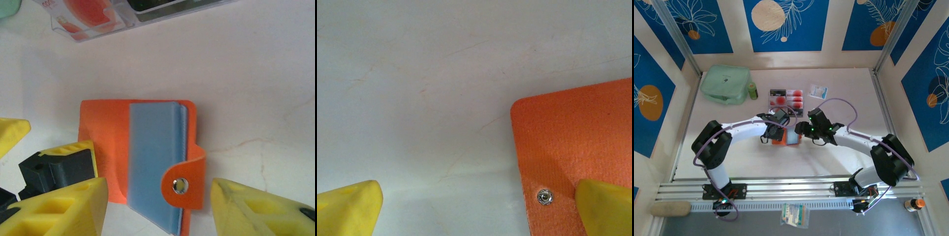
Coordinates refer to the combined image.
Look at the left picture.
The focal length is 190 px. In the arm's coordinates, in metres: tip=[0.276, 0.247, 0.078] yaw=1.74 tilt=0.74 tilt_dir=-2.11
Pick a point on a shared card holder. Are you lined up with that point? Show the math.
Shared card holder: at (110, 142)
Spot straight below the gripper: (178, 177)
Gap right in the picture ≈ -0.092 m
Gap up in the picture ≈ 0.009 m
Picture right, in the arm's axes = (cos(yaw), sin(yaw)) = (cos(1.74), sin(1.74)) = (-0.168, 0.986)
Picture up, in the arm's axes = (-sin(yaw), cos(yaw)) = (-0.986, -0.168)
Move = gap right × picture right + gap up × picture up = -0.092 × (-0.168, 0.986) + 0.009 × (-0.986, -0.168) = (0.007, -0.092) m
New position = tip + move = (0.276, 0.247) + (0.007, -0.092) = (0.283, 0.155) m
Length of the move = √(0.007² + (-0.092)²) = 0.092 m
Lined up (within 0.02 m)? 0.092 ≥ 0.02, so no
